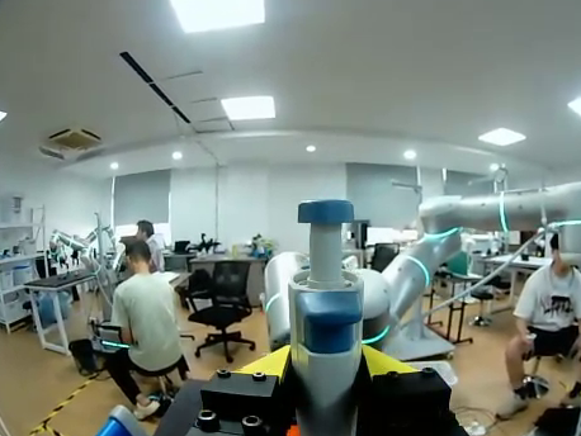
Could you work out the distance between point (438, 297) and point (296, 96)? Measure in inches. Approximately 145.2 in.
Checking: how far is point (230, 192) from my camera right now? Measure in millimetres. 5263 mm from the camera.
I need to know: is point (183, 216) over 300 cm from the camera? yep
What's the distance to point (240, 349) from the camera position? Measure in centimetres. I'd estimate 243.9 cm.
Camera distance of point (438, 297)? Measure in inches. Approximately 149.8 in.
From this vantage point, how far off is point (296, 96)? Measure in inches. It's about 111.2 in away.
